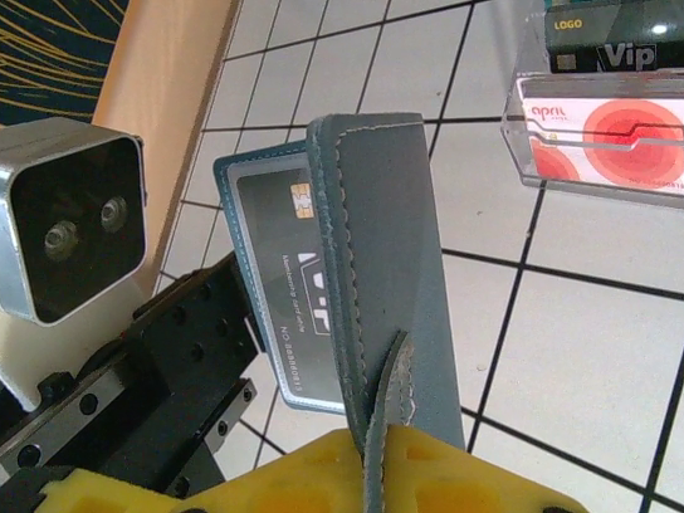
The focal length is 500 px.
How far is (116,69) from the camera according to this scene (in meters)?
0.688

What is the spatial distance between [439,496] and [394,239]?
2.04 inches

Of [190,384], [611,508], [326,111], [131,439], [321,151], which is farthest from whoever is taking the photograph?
[326,111]

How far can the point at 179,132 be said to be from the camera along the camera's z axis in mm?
754

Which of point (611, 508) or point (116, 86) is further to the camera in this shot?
point (116, 86)

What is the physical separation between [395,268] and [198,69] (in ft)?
2.452

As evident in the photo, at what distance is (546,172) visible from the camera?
0.303 metres

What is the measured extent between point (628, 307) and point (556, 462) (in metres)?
0.095

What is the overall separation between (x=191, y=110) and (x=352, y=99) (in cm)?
38.1

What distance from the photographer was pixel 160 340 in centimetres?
16.2

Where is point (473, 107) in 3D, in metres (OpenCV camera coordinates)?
(0.098, -0.111, 0.370)

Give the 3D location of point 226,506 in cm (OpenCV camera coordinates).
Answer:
(-1.5, 3.3, 6.4)

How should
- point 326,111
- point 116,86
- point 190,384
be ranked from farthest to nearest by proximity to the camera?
point 116,86 → point 326,111 → point 190,384

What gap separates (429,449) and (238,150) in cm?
56.6

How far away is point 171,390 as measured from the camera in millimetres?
164

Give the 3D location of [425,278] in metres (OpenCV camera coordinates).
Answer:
(0.020, 0.005, 0.121)

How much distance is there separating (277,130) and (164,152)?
0.271 metres

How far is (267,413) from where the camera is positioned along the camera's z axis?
1.493 ft

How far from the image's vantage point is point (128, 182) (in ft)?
0.471

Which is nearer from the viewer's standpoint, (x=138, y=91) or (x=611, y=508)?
(x=611, y=508)

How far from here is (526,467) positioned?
0.921 ft

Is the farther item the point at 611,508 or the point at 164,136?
the point at 164,136

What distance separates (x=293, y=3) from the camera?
59.3 cm
